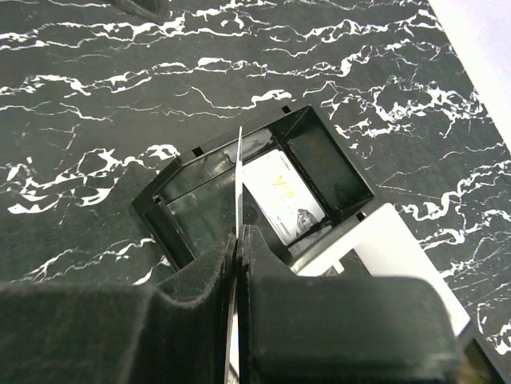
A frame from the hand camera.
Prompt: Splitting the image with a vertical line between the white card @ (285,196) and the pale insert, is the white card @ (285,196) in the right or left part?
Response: Left

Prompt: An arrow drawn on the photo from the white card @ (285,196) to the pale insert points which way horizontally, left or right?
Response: Right

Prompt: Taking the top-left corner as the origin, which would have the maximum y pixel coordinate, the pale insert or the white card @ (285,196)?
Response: The pale insert

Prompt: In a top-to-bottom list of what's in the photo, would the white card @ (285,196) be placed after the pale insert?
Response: No

